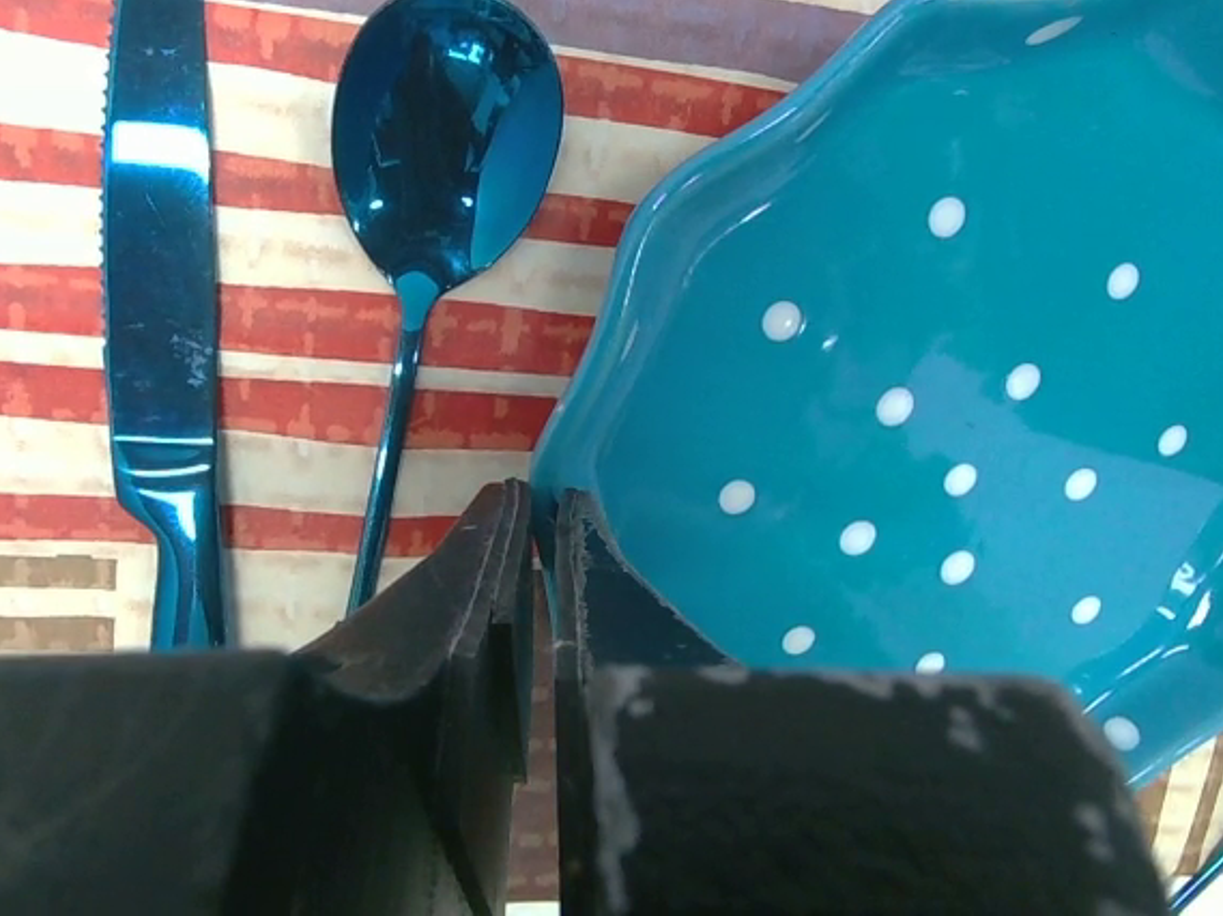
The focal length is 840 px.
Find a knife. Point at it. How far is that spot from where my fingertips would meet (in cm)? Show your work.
Where the fingertips would meet: pixel (548, 500), depth ≈ 15.0 cm
Knife: pixel (157, 140), depth ≈ 14.9 cm
Ahead = object depth − fingertip depth = 14.9 − 15.0 = -0.1 cm
Right of the fingertips ≈ -7.0 cm
Down from the fingertips ≈ -6.4 cm
Total distance = √(ahead² + right² + down²) = √((-0.1)² + (-7.0)² + (-6.4)²) = 9.5 cm
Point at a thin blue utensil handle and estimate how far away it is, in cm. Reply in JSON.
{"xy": [409, 345], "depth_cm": 16.5}
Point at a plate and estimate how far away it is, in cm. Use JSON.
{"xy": [905, 409], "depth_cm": 17.4}
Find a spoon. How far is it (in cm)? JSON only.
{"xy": [448, 115], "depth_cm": 13.8}
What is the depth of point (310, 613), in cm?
17.6
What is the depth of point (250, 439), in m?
0.166
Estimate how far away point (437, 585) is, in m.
0.097
